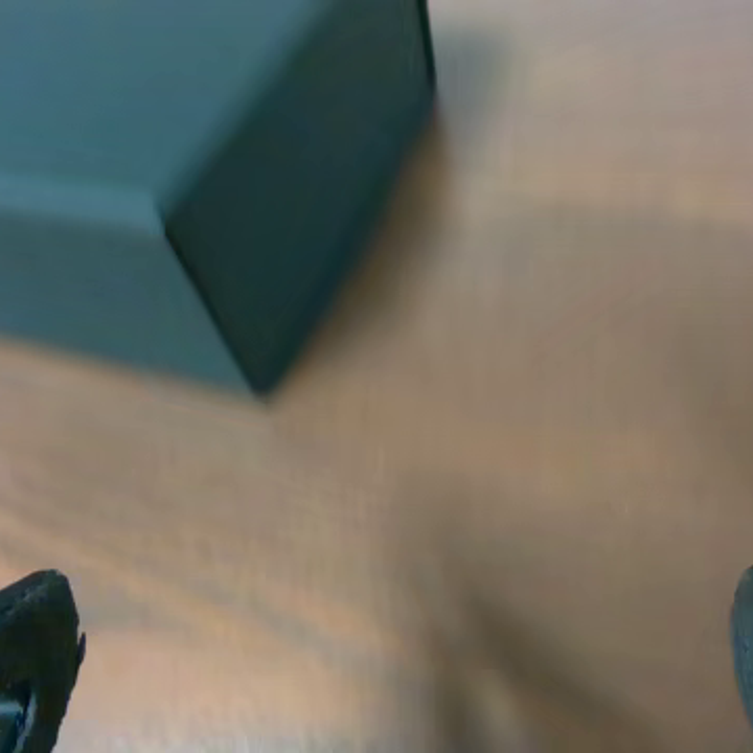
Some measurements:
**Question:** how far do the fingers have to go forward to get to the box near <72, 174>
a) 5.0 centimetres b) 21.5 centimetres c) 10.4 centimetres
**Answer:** c) 10.4 centimetres

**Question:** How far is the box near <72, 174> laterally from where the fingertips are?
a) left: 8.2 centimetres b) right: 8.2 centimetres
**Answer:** a) left: 8.2 centimetres

